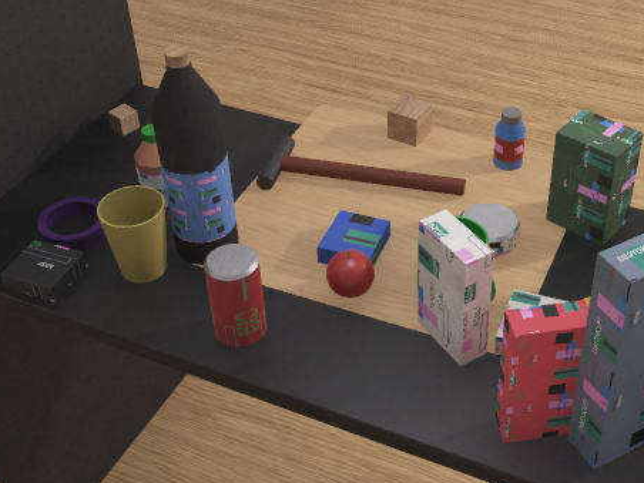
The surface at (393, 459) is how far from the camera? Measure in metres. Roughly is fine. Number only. 2.0
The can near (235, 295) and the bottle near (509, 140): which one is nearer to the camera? can
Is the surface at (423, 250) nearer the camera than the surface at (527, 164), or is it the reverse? surface at (423, 250)
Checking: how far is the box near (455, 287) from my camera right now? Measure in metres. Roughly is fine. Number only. 1.2
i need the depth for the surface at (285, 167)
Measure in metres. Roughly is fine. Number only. 1.5
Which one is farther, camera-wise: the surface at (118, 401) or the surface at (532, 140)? surface at (532, 140)
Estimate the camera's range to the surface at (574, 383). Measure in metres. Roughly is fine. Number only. 1.1
